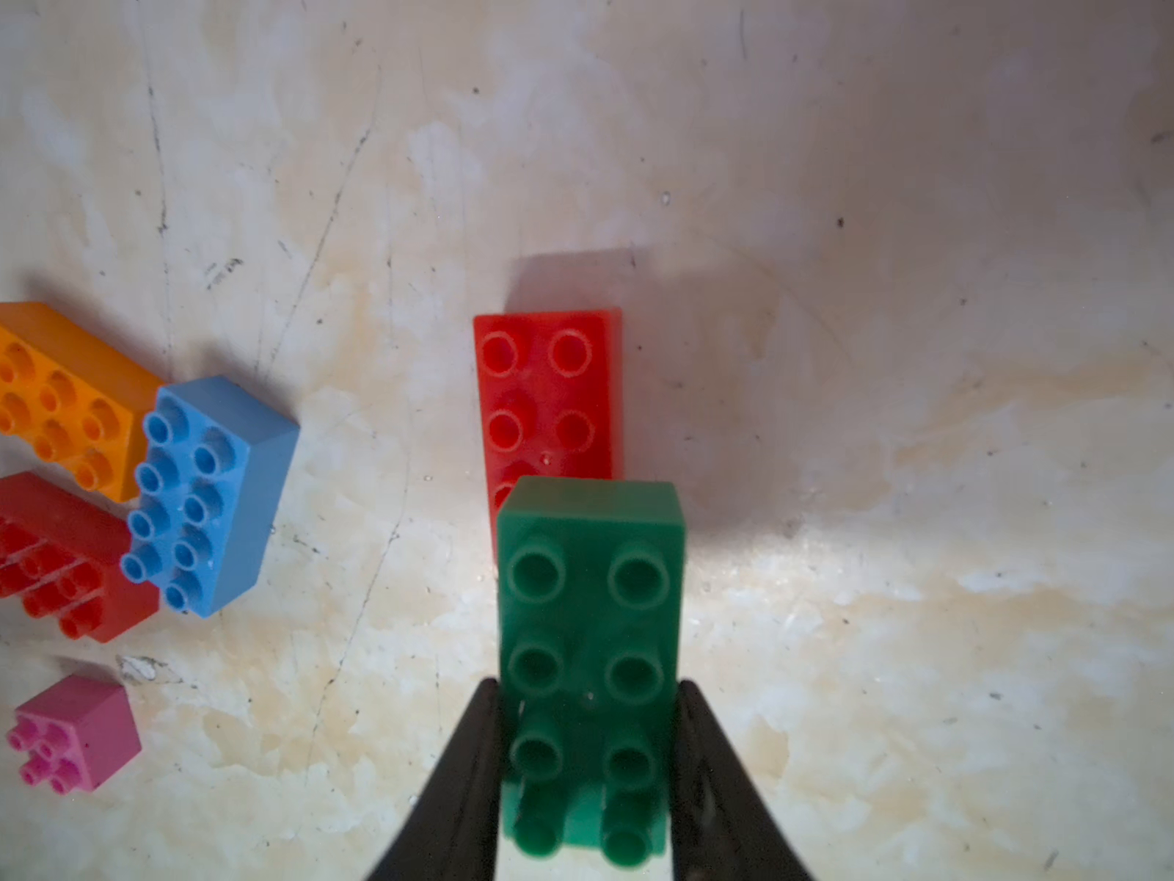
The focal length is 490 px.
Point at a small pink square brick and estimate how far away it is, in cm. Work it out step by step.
Pixel: (76, 733)
Endpoints: (55, 685), (94, 789)
Apparent size = sqrt((94 - 55)^2 + (789 - 685)^2) = 111 px
Actual size ≈ 4.3 cm
Distance from the camera = focal length * actual size / apparent size = 490 * 4.3 / 111 = 19.0 cm
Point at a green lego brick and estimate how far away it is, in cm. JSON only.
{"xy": [592, 647], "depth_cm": 8.4}
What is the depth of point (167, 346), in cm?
16.0
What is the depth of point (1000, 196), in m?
0.10
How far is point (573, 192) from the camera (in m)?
0.12
